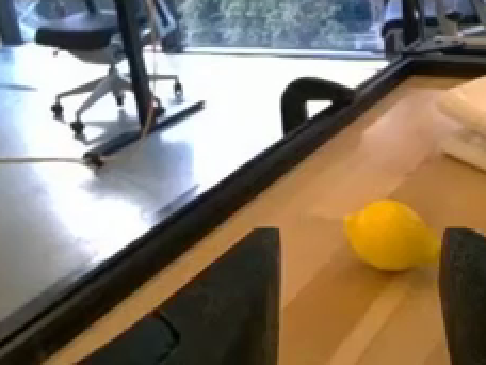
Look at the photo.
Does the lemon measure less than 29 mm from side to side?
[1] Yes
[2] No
[2]
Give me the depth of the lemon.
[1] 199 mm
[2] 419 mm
[2]
